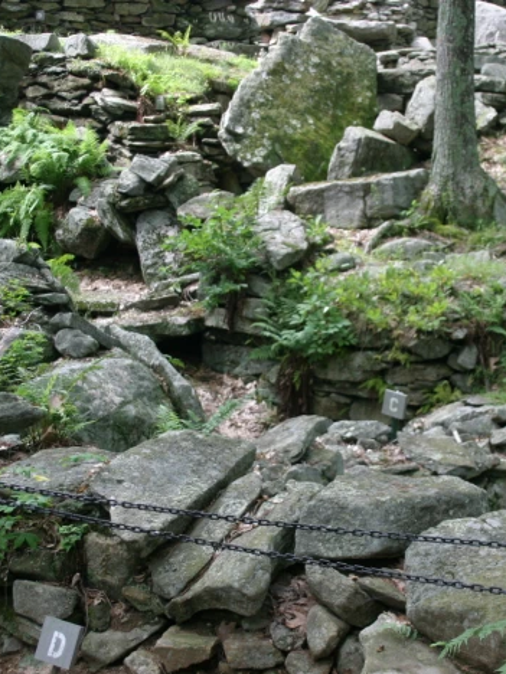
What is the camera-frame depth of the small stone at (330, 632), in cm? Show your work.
Edge pixels: (340, 619), (313, 658)
Physical size across the view ≈ 25.2 cm
Apparent size = √((340 - 313)² + (658 - 619)²) = 47 px
Focal length ≈ 810 px
Depth = focal length × physical size / apparent size = 810 × 25.2 / 47 = 434.3 cm
